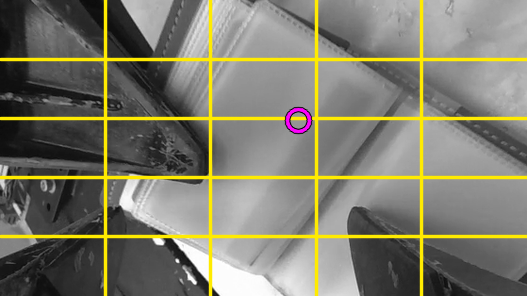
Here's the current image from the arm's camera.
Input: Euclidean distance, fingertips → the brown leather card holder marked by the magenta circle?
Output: 42 millimetres away.
